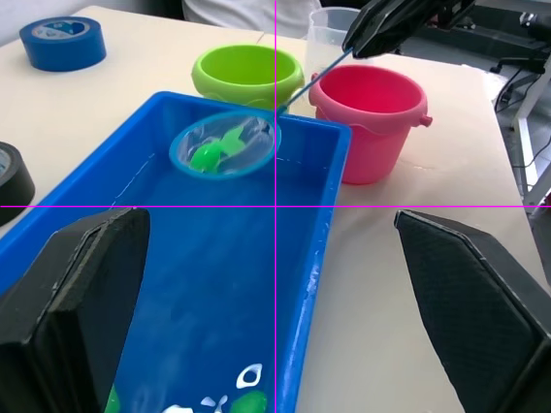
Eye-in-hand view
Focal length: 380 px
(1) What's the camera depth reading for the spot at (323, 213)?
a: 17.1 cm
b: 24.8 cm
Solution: b: 24.8 cm
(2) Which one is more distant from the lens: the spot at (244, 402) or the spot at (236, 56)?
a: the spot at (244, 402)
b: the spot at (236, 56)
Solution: b: the spot at (236, 56)
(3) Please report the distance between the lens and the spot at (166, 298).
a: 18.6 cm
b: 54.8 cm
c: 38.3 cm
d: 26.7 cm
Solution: d: 26.7 cm
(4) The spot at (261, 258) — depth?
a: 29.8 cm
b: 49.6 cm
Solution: a: 29.8 cm
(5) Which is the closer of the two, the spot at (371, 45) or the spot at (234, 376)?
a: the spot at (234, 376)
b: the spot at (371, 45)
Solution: a: the spot at (234, 376)
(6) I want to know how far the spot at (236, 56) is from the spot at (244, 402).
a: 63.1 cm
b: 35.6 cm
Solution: b: 35.6 cm
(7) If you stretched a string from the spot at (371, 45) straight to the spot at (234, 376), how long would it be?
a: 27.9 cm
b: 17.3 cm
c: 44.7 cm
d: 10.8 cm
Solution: a: 27.9 cm
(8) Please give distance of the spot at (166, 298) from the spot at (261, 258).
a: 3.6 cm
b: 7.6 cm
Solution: b: 7.6 cm
